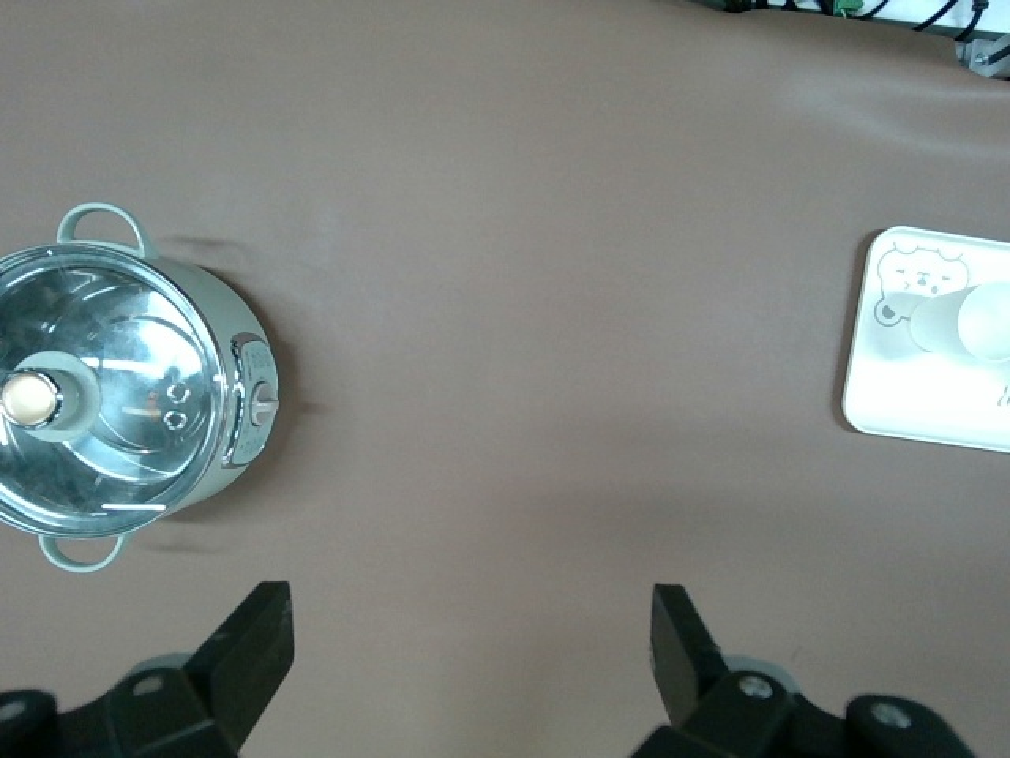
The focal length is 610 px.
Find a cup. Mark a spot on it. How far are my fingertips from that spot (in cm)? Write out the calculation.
Where the fingertips would meet: pixel (471, 617), depth ≈ 16.4 cm
Cup: pixel (966, 322), depth ≈ 56.8 cm
Forward = object depth - fingertip depth = 56.8 - 16.4 = 40.4 cm
Right of the fingertips ≈ 43.8 cm
Down from the fingertips ≈ -12.1 cm
Total distance = sqrt(forward^2 + right^2 + down^2) = sqrt(40.4^2 + 43.8^2 + (-12.1)^2) = 60.8 cm
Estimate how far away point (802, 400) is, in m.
0.656
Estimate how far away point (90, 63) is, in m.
0.604
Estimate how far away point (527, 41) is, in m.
0.620
